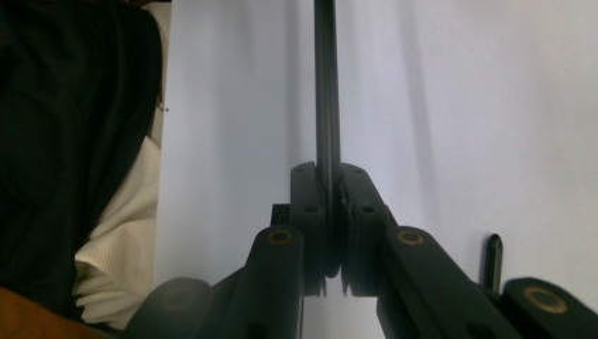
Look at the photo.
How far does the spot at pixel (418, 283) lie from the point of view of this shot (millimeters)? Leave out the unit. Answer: 56
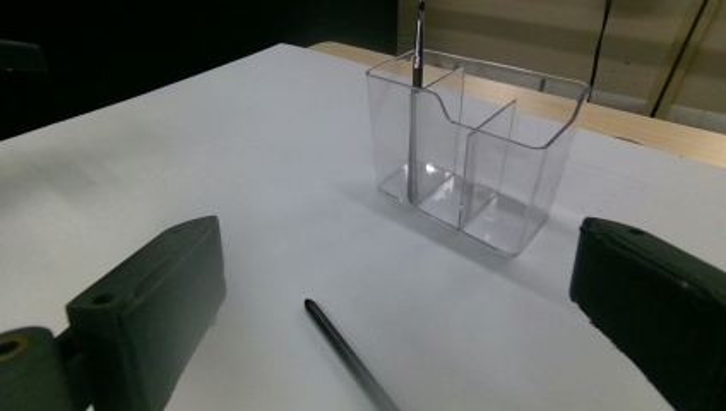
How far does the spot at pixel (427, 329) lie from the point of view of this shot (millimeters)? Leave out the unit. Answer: 213
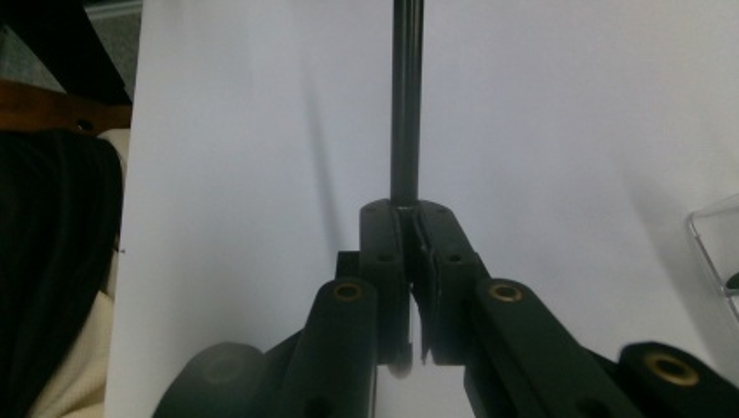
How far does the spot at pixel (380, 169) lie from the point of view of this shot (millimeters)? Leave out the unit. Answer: 213
